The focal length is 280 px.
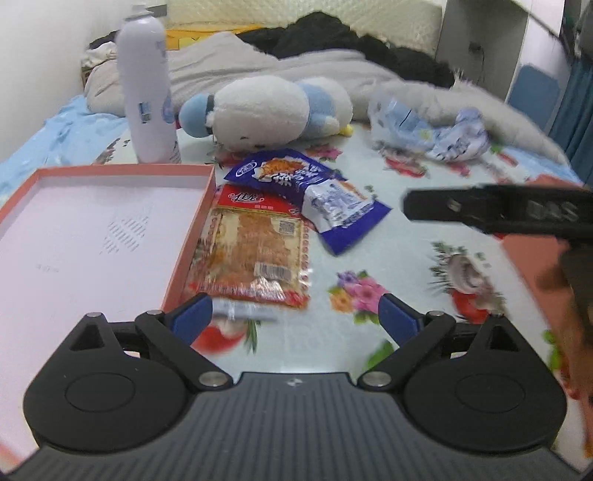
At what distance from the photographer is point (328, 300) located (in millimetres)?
229

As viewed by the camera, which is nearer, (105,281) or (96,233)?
(105,281)

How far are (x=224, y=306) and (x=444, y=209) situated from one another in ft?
0.567

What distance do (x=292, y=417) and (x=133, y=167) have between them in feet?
1.126

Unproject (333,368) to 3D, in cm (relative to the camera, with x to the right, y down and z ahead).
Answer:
(2.7, 10.0, 18.4)

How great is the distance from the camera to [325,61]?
54.3 centimetres

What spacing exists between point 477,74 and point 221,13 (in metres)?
1.853

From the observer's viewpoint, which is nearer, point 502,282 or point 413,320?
point 413,320

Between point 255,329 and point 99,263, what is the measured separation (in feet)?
0.555

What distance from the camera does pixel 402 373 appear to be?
6.1 centimetres

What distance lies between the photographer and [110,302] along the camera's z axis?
0.195m

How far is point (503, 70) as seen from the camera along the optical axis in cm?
125.7

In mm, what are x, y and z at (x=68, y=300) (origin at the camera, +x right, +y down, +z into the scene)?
(-210, 64, 184)

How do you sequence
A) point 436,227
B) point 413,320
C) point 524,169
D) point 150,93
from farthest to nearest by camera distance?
point 524,169, point 436,227, point 150,93, point 413,320

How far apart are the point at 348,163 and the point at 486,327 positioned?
0.347 metres

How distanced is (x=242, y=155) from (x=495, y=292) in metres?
0.372

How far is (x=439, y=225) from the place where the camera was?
0.315 meters

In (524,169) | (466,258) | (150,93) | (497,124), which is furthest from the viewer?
(497,124)

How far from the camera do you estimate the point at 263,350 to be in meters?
0.190

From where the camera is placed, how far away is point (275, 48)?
724 millimetres

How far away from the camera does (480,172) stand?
0.446 metres

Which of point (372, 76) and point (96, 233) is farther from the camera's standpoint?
point (372, 76)

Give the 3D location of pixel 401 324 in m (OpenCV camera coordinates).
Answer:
(0.046, 0.040, 0.110)
